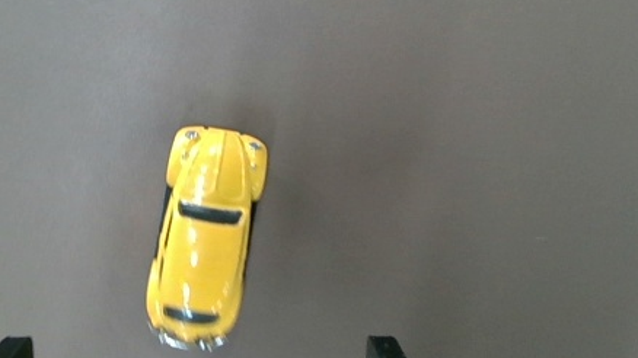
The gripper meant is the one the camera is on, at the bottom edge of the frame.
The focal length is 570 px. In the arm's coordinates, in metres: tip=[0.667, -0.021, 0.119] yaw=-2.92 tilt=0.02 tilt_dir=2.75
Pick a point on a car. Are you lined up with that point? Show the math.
Car: at (203, 236)
Going straight down, the gripper lands at: (211, 251)
Gap right in the picture ≈ -0.004 m
Gap up in the picture ≈ 0.007 m
Picture right, in the arm's axes = (cos(yaw), sin(yaw)) = (cos(-2.92), sin(-2.92)) = (-0.976, -0.220)
Picture up, in the arm's axes = (-sin(yaw), cos(yaw)) = (0.220, -0.976)
Move = gap right × picture right + gap up × picture up = -0.004 × (-0.976, -0.220) + 0.007 × (0.220, -0.976) = (0.005, -0.006) m
New position = tip + move = (0.667, -0.021) + (0.005, -0.006) = (0.672, -0.027) m
Length of the move = √(0.005² + (-0.006)²) = 0.008 m
Lined up (within 0.02 m)? 0.008 < 0.02, so yes
